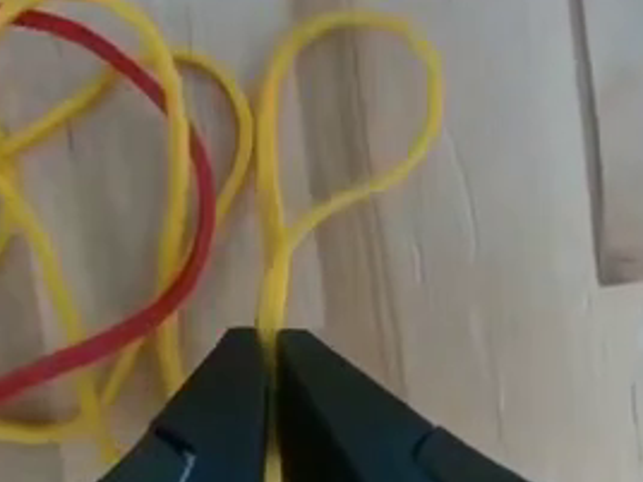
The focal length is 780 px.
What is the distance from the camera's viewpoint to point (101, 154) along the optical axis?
0.376 ft

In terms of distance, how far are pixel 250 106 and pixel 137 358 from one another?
0.138 feet

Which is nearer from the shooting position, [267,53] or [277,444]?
[277,444]

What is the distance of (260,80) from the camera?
119mm

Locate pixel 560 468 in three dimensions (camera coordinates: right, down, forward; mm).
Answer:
(37, 36, 131)

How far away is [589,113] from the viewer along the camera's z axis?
0.129 m

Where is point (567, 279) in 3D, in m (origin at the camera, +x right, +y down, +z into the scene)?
(0.038, 0.006, 0.129)

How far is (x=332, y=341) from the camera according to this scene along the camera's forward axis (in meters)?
0.123

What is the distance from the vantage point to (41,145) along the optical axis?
11.3cm

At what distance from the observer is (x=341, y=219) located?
0.400 ft

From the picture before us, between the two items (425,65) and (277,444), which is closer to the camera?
(277,444)

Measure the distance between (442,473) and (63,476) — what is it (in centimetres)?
7.0

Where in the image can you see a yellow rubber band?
[349, 123]

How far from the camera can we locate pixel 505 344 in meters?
0.128

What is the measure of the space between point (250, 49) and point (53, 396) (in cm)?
6.1

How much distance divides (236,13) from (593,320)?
0.074m

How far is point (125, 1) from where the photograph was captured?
0.114 meters
